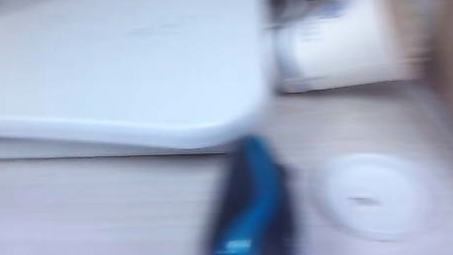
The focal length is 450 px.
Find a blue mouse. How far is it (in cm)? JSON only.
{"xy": [251, 222], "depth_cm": 21.0}
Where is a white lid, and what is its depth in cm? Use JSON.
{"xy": [372, 195], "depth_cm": 28.3}
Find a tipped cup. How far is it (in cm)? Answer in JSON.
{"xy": [340, 39], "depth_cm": 31.3}
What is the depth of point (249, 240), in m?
0.206
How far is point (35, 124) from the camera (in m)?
0.283
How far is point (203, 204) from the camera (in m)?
0.290
